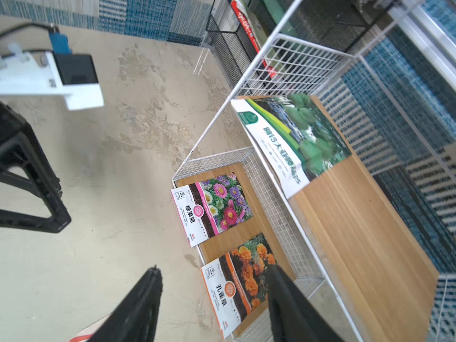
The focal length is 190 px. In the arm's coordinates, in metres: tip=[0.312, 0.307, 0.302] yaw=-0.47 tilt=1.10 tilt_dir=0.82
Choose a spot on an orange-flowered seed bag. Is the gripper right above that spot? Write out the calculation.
Orange-flowered seed bag: pixel (239, 284)
Where the gripper would land: (131, 293)
Offset right in the picture ≈ 0.196 m
Offset up in the picture ≈ 0.018 m
Picture right, in the arm's axes = (cos(yaw), sin(yaw)) = (cos(-0.47), sin(-0.47)) = (0.892, -0.453)
Picture up, in the arm's axes = (-sin(yaw), cos(yaw)) = (0.453, 0.892)
Move = offset right * picture right + offset up * picture up = 0.196 * (0.892, -0.453) + 0.018 * (0.453, 0.892) = (0.183, -0.073) m
Target = tip + move = (0.312, 0.307) + (0.183, -0.073) = (0.495, 0.234) m
Length of the move = sqrt(0.183^2 + (-0.073)^2) = 0.197 m
Lined up (within 0.02 m)? 0.197 >= 0.02, so no
